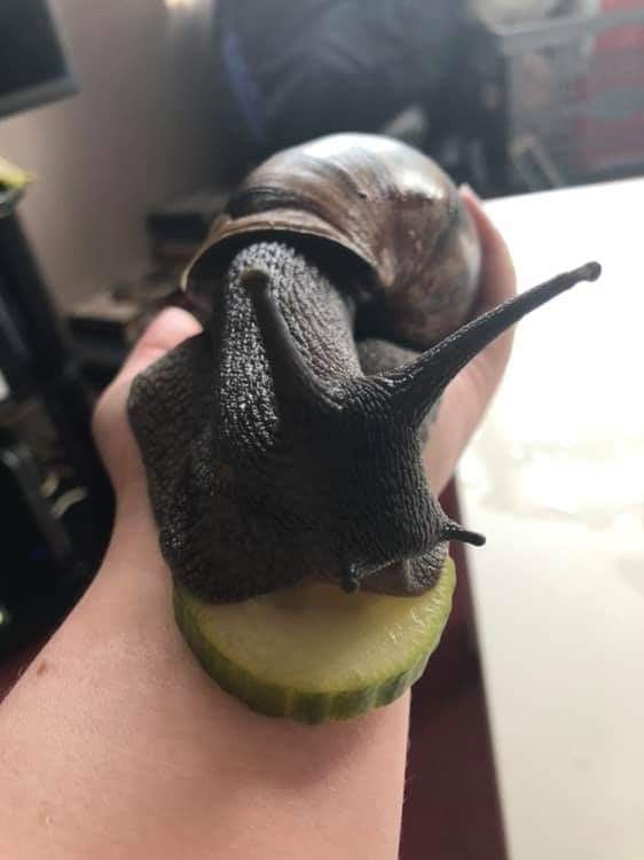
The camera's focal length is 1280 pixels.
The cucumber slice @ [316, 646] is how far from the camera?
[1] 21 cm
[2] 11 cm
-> [1]
